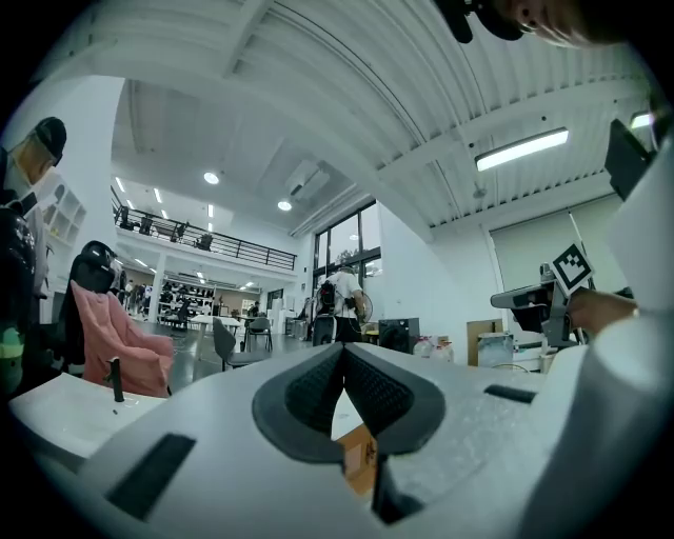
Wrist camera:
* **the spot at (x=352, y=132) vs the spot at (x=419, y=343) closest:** the spot at (x=352, y=132)
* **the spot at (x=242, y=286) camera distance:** 6.58 m
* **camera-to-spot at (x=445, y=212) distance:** 2.44 m
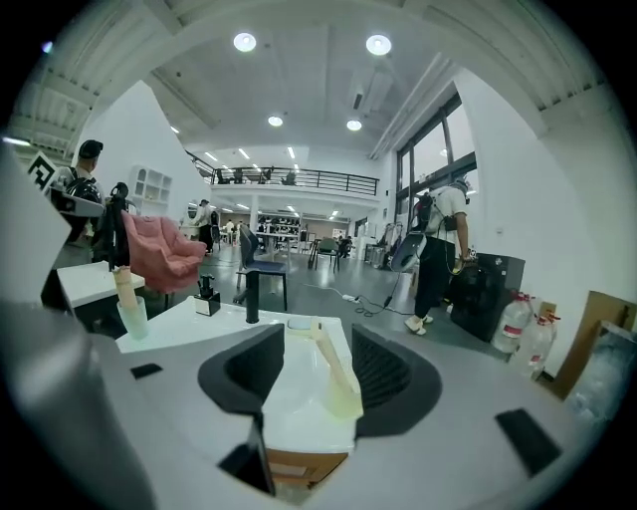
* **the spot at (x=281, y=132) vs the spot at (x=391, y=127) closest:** the spot at (x=391, y=127)
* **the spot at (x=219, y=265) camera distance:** 2.76 m
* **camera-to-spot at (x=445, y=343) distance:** 0.98 m
